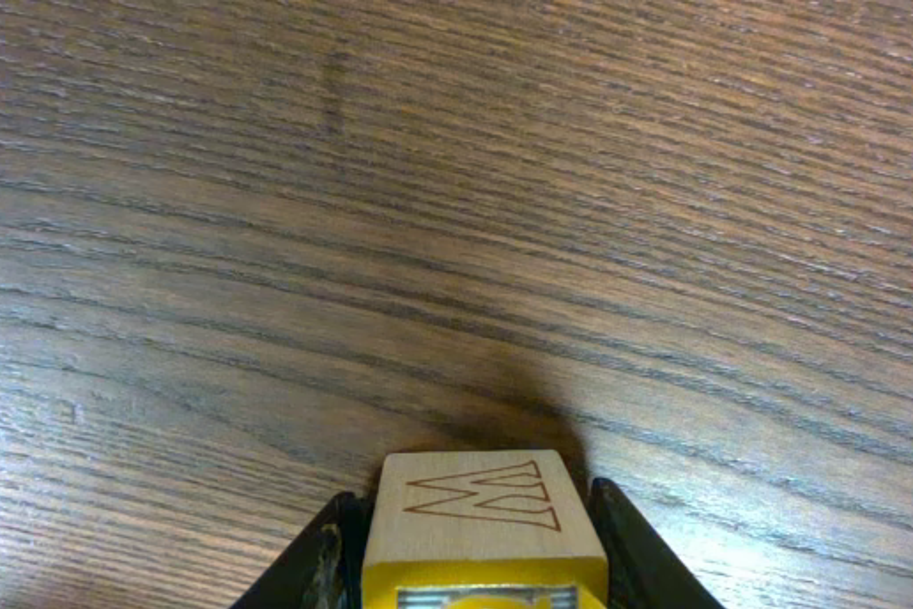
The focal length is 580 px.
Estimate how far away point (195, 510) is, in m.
0.099
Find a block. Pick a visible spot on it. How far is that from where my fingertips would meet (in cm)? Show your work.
Where the fingertips would meet: pixel (453, 523), depth ≈ 9.5 cm
Block: pixel (483, 556), depth ≈ 7.0 cm
Ahead = object depth - fingertip depth = 7.0 - 9.5 = -2.5 cm
Right of the fingertips ≈ 0.4 cm
Down from the fingertips ≈ -0.5 cm
Total distance = sqrt(ahead^2 + right^2 + down^2) = sqrt((-2.5)^2 + 0.4^2 + (-0.5)^2) = 2.6 cm
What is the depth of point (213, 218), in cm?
9.0
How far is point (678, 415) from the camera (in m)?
0.098
